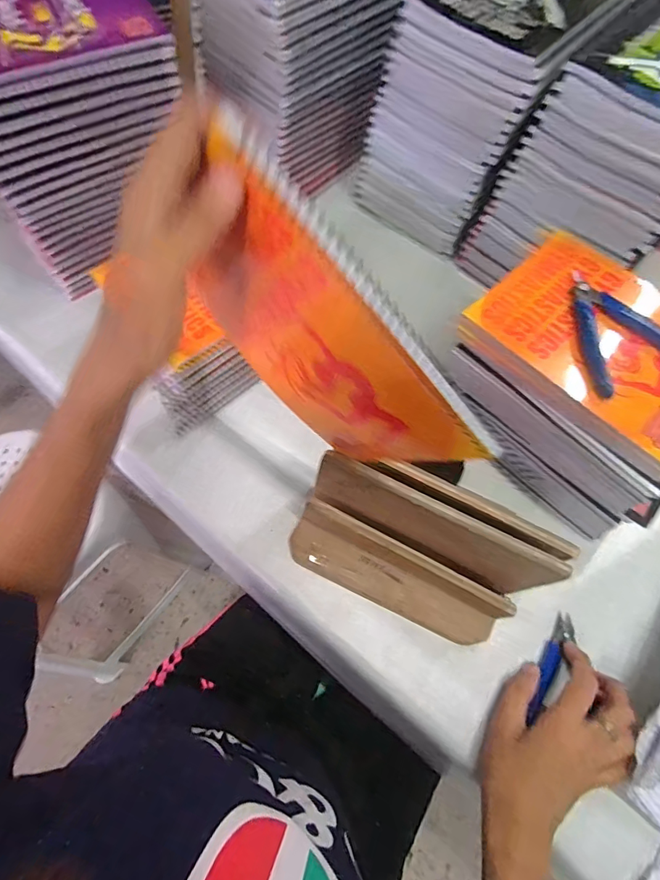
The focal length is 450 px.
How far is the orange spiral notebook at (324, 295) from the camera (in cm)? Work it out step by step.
Edge pixels: (217, 106), (494, 456)
Real size ≈ 26.6 cm
Size in pixels = √((494 − 217)² + (456 − 106)²) = 446 px
Depth = focal length × real size / size in pixels = 450 × 26.6 / 446 = 26.8 cm
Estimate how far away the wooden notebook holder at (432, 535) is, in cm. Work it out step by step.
Edge pixels: (323, 456), (569, 579)
Real size ≈ 24.0 cm
Size in pixels = √((569 − 323)² + (579 − 456)²) = 275 px
Depth = focal length × real size / size in pixels = 450 × 24.0 / 275 = 39.3 cm
